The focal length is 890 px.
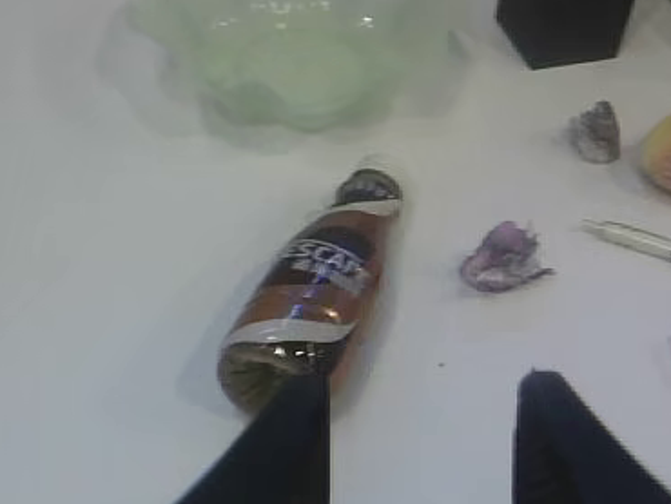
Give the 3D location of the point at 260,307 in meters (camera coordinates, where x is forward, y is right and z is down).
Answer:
(0.411, -0.034, 0.025)

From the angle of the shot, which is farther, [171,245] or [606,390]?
[171,245]

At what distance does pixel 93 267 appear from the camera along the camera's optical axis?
1.636 feet

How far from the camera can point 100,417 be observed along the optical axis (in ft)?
1.432

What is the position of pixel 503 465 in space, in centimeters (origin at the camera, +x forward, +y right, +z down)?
(42.2, 7.9, 10.0)

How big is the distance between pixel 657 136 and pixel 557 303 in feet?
0.418

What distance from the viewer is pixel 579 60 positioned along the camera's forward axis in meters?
0.641

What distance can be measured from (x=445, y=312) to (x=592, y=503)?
0.399 meters

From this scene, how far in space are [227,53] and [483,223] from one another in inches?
9.03

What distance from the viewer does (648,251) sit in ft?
1.677

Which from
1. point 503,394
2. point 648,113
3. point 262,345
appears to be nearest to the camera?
point 262,345

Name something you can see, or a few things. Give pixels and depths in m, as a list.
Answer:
- bottle [311,303]: 0.408 m

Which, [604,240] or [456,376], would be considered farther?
[604,240]

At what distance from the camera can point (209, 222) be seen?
0.524 m

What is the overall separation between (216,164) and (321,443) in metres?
0.459

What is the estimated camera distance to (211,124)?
58.1 cm

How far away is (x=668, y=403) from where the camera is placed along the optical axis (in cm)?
44.7

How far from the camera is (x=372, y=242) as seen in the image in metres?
0.452
